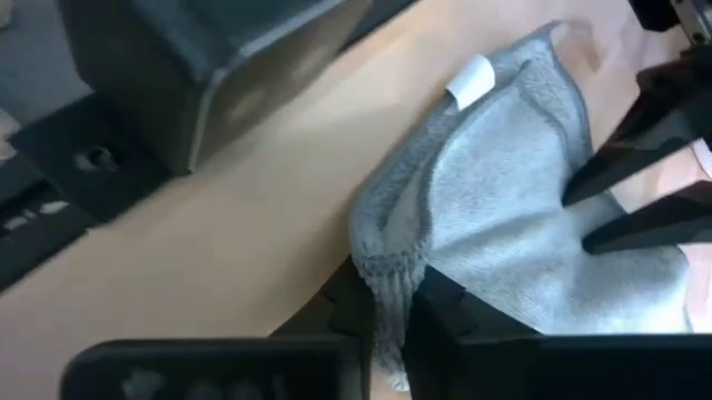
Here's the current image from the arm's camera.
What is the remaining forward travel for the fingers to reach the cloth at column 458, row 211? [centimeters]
2.3 centimeters.
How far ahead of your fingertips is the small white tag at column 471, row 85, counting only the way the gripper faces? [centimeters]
5.4 centimeters.
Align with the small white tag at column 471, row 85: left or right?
Right.
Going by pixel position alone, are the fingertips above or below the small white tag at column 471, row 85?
Below.
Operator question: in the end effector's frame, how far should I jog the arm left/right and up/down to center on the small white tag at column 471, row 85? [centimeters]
Right: 3.5 centimeters; up: 4.9 centimeters.
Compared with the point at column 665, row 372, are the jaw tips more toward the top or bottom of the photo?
Top.
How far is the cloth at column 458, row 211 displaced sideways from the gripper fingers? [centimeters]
Right: 2.6 centimeters.
